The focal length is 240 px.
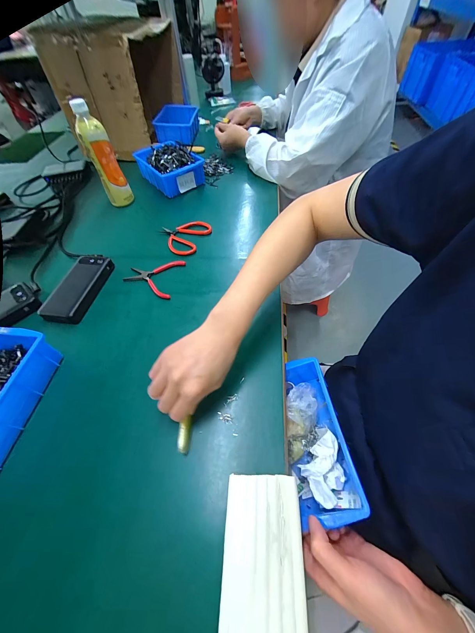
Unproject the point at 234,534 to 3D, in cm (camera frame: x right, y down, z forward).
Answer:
(-0.4, 23.2, 25.7)

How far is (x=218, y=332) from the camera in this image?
0.999ft

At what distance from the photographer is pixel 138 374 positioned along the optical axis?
39.3 centimetres

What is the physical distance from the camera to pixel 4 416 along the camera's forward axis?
311mm

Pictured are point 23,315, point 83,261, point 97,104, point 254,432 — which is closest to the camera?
point 254,432

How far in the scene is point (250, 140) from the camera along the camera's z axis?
28.44 inches

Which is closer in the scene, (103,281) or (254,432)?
(254,432)

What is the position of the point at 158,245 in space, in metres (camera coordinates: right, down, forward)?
(-0.181, -0.163, 0.554)

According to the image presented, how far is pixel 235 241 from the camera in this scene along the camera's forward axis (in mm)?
552

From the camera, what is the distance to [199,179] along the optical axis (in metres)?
0.712

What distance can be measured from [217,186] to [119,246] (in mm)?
352

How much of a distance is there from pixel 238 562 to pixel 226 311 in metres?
0.267

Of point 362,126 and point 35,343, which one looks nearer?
point 35,343

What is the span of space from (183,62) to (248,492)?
151.8 centimetres

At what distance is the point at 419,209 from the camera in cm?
22.0

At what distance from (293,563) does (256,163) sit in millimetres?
832

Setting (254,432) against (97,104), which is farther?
(97,104)

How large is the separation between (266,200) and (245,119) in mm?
402

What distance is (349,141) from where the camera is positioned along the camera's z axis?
1.977 feet

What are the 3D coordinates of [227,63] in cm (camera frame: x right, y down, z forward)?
(-5.6, -137.2, 130.8)

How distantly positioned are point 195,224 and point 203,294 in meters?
0.220

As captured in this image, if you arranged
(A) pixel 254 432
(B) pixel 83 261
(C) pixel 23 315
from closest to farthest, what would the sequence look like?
(A) pixel 254 432 < (C) pixel 23 315 < (B) pixel 83 261

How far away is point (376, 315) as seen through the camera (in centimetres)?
125.9
